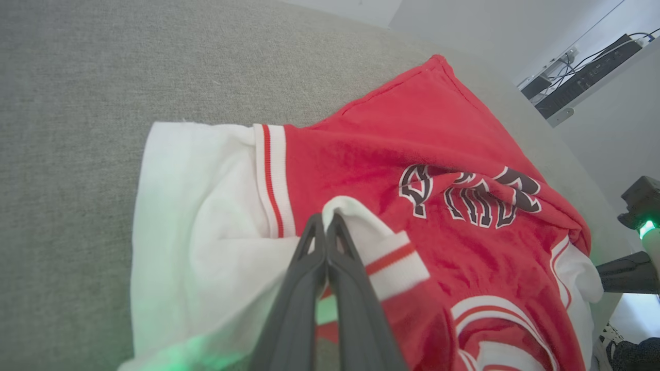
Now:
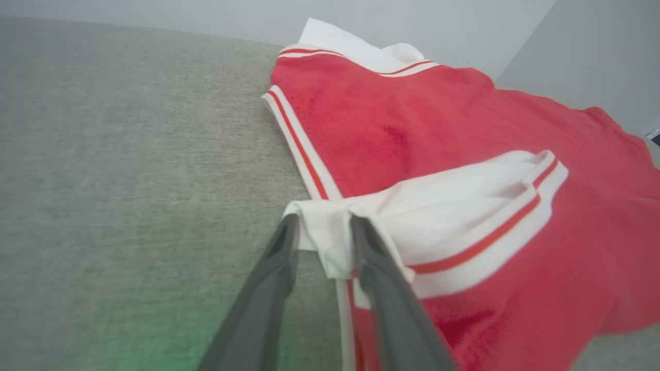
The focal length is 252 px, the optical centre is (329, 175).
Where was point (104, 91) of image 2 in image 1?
out of view
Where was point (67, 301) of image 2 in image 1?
out of view
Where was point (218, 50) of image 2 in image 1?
out of view
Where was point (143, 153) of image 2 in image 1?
out of view
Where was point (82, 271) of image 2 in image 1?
out of view
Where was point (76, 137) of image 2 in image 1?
out of view
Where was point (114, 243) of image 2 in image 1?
out of view
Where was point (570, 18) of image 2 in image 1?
out of view
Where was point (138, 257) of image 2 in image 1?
out of view
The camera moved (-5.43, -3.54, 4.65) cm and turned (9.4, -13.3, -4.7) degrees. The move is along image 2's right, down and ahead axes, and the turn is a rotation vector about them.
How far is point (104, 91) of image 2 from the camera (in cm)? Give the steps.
Match in image 1: out of view, so can't triangulate
Estimated depth ≈ 14.1 cm
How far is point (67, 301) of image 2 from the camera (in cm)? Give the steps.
Match in image 1: out of view, so can't triangulate
Estimated depth ≈ 7.6 cm
